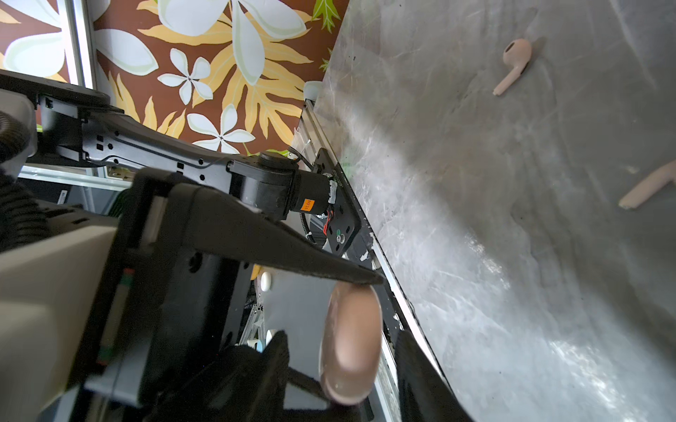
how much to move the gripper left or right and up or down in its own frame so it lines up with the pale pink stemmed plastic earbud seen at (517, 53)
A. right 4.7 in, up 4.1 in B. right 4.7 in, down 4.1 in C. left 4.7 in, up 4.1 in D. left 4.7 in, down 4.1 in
A
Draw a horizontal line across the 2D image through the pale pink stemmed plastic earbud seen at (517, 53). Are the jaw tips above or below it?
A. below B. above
A
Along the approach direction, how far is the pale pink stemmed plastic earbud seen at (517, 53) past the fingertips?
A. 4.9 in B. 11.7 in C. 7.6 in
A
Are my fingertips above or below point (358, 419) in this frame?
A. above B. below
A
